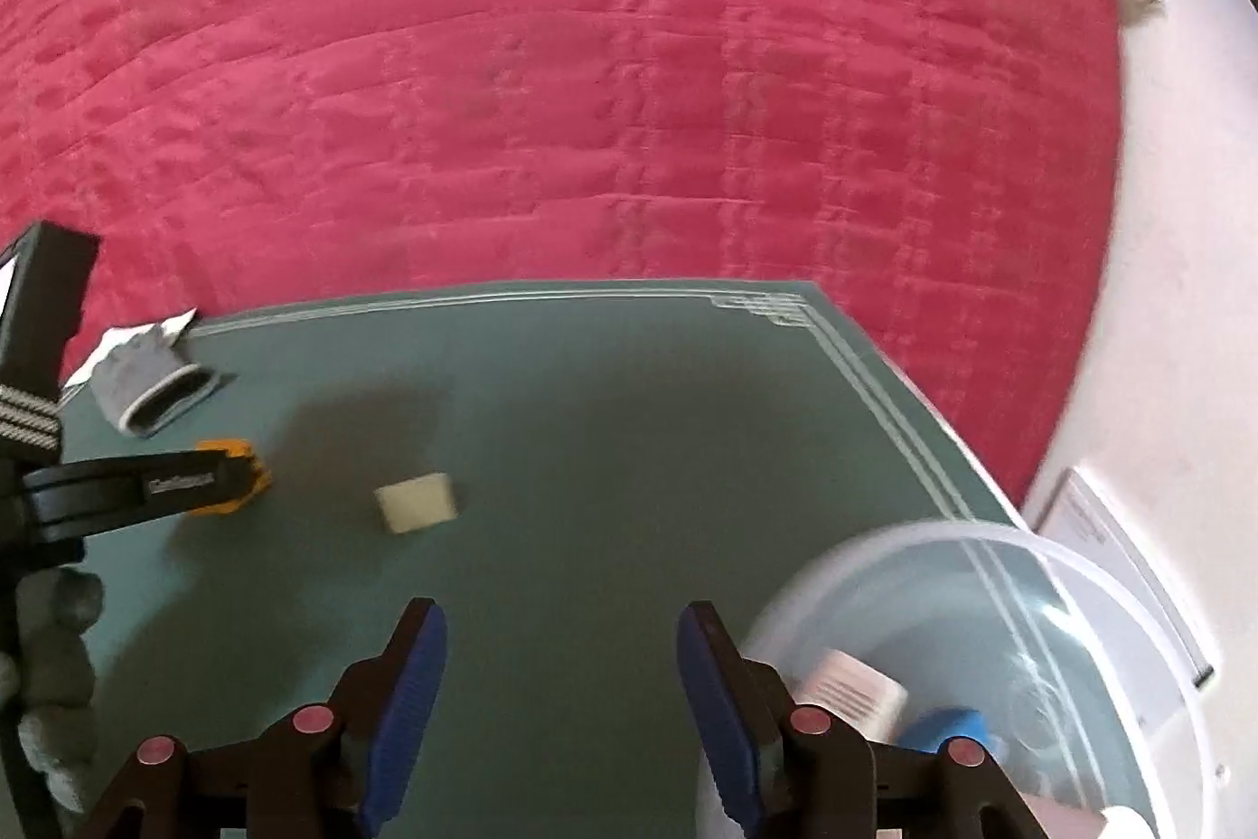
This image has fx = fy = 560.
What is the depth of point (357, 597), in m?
0.220
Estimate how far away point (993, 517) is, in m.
0.232
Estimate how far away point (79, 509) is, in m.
0.102
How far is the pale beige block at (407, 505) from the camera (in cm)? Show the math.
True span: about 3.3 cm
Opposite edges: (382, 513), (453, 493)
Apparent span = sqrt((453 - 382)^2 + (513 - 493)^2) = 74 px
Depth = focal length * true span / apparent span = 560 * 3.3 / 74 = 25.0 cm
